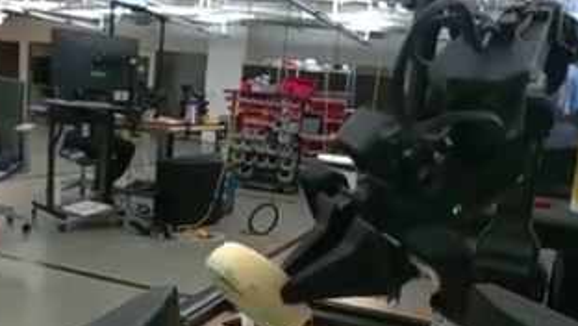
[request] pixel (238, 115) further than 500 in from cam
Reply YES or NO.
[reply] NO
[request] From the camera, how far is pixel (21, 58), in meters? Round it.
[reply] 6.03 m
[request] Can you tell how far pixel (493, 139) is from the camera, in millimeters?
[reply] 407 mm
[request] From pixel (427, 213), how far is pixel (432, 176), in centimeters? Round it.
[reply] 3 cm
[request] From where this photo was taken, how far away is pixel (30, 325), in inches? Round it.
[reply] 108 in
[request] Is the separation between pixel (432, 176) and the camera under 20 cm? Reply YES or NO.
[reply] NO
